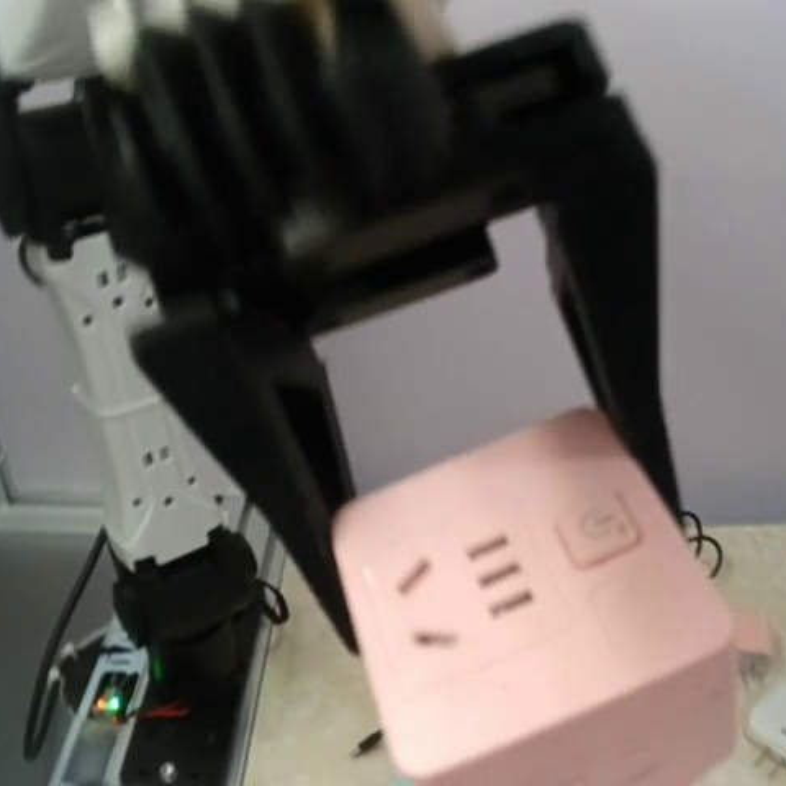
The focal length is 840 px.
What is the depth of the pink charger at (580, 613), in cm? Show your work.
True span: about 5.7 cm
Edge pixels: (368, 676), (704, 577)
Span in pixels = sqrt((704 - 368)^2 + (676 - 577)^2) = 350 px
Depth = focal length * true span / span in pixels = 840 * 5.7 / 350 = 13.7 cm
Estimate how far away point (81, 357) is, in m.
0.41
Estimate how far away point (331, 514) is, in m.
0.18
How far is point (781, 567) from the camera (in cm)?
69.9
